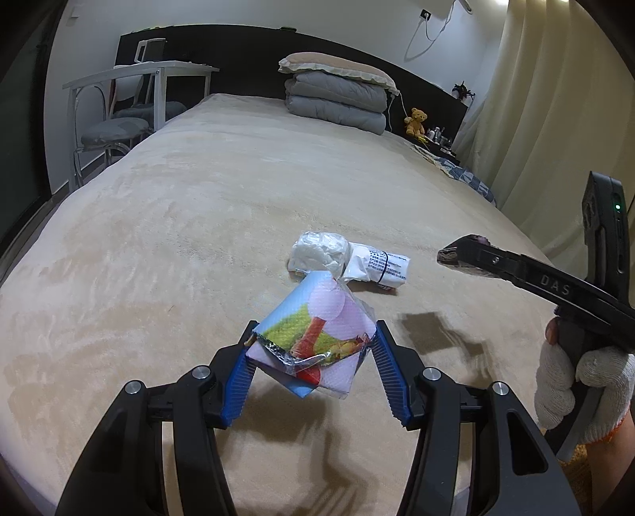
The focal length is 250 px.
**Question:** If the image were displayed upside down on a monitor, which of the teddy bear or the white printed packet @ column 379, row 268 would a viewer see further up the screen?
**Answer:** The white printed packet.

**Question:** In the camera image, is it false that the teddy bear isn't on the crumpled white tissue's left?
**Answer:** No.

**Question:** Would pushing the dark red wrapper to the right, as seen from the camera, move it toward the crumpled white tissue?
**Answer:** No.

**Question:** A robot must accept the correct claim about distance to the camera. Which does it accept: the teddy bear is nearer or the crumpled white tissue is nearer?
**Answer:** The crumpled white tissue is nearer.

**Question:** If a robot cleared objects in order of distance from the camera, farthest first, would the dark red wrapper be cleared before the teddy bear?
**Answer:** No.

